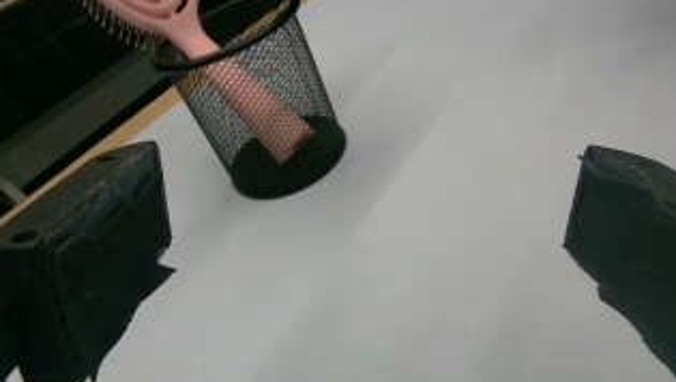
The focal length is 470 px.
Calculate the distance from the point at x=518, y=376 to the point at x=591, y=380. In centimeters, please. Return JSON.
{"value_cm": 2.3}
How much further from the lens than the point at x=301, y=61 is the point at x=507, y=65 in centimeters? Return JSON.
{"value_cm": 5.8}
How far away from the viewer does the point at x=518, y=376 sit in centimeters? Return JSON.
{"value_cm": 16.7}
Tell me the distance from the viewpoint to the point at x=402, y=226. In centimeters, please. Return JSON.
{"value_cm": 24.2}
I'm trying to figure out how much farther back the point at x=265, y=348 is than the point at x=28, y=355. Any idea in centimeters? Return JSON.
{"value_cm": 14.5}
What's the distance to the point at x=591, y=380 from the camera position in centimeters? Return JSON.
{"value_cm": 15.8}
